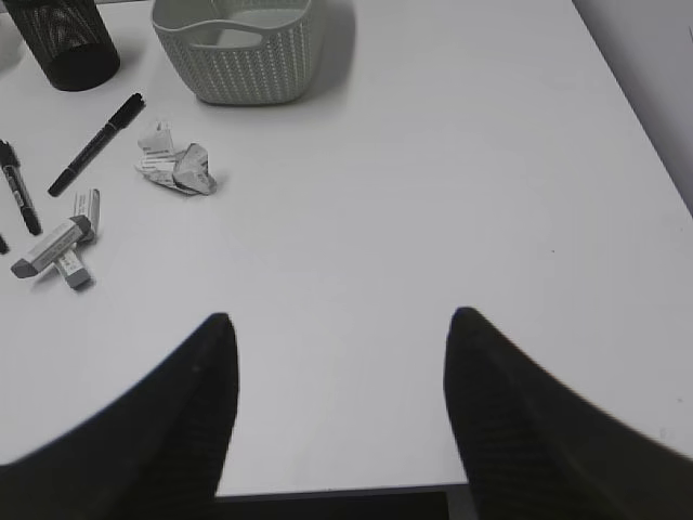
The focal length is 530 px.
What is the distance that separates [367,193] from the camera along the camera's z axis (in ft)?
1.491

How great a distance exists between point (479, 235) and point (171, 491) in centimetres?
36.7

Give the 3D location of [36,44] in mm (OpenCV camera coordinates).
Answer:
(-312, -194, 534)

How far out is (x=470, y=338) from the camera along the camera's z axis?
10.2 centimetres

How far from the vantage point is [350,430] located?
335 mm

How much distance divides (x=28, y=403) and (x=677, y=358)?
17.01 inches

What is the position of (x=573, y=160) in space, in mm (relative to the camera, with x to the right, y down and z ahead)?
(194, -68, 461)

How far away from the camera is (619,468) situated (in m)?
0.064

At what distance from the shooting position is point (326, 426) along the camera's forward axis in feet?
1.109

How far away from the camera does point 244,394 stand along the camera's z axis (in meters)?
0.354

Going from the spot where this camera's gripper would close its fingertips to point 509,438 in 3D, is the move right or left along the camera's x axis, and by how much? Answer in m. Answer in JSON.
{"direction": "right", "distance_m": 0.026}

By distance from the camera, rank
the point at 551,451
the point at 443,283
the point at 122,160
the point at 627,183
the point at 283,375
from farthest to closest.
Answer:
the point at 122,160, the point at 627,183, the point at 443,283, the point at 283,375, the point at 551,451

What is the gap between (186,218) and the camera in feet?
1.482

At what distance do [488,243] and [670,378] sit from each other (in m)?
0.148

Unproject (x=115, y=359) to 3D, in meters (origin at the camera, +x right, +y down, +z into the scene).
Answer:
(-0.164, 0.084, 0.377)

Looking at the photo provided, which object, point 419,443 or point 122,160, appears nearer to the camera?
point 419,443

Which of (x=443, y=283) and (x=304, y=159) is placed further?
(x=304, y=159)

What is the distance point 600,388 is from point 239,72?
390mm

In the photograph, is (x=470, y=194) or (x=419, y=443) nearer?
(x=419, y=443)

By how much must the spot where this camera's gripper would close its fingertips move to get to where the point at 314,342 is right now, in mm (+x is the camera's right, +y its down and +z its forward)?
(-23, 47, 252)

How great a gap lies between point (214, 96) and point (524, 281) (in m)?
0.338

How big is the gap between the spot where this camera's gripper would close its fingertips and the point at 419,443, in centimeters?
23.4

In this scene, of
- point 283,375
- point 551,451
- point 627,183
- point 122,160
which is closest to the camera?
point 551,451

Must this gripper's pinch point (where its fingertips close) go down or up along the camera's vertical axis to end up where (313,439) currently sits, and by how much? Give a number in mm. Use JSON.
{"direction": "down", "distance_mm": 99}

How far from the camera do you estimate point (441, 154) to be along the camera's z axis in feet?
1.565

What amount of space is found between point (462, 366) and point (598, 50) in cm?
54.8

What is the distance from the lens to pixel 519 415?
0.079 metres
